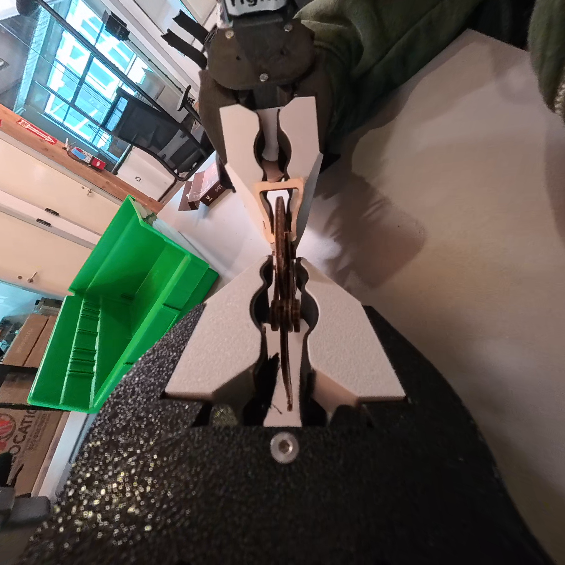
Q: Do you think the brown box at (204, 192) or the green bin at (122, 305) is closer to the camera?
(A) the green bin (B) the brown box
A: (B)
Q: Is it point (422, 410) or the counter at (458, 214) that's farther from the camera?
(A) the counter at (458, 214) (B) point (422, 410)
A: (A)
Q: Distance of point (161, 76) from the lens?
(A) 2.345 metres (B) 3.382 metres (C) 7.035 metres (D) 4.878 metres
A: (D)
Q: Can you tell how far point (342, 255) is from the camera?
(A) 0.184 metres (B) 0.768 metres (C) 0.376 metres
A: (A)
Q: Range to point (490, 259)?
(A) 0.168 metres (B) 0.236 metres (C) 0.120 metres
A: (C)
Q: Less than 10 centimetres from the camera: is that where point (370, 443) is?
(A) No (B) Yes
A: (B)
